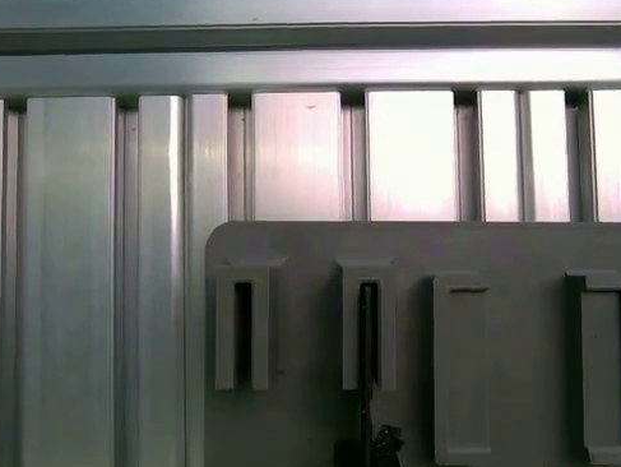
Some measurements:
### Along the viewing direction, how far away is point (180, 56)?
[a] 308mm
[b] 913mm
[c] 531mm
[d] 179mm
d

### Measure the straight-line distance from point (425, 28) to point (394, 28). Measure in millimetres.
11mm.

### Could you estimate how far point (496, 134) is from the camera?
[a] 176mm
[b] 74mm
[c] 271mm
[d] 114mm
a

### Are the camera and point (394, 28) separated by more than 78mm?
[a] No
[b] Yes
b

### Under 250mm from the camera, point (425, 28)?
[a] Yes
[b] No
a

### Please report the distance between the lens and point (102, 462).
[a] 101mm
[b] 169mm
b

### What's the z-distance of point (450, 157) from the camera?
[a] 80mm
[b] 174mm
b

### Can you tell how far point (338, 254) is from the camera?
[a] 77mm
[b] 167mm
b

